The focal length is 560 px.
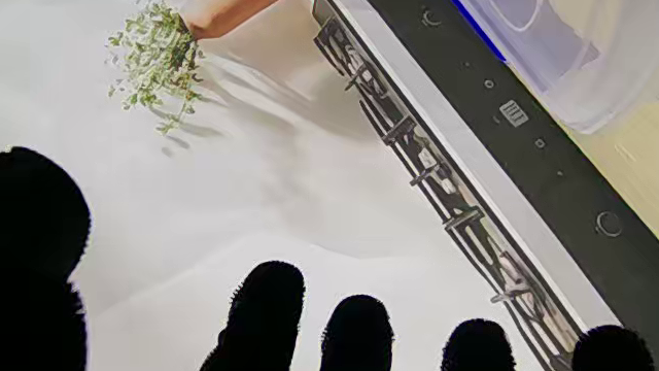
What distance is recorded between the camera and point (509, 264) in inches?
20.94

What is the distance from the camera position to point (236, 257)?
0.596m

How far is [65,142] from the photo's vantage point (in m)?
0.705

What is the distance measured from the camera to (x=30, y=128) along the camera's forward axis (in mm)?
728

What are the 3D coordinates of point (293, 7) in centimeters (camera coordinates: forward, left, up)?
(71.6, 4.7, 22.7)

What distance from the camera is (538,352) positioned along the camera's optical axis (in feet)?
1.641

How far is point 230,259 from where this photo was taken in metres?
0.596

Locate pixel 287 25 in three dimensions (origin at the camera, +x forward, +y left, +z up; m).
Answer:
(0.708, 0.054, 0.203)

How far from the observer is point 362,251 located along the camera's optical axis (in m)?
0.565

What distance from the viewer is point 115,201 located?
65.5cm

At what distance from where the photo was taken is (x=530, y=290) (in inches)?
20.48

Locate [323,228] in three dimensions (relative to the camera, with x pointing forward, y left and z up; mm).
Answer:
(580, 7, -44)
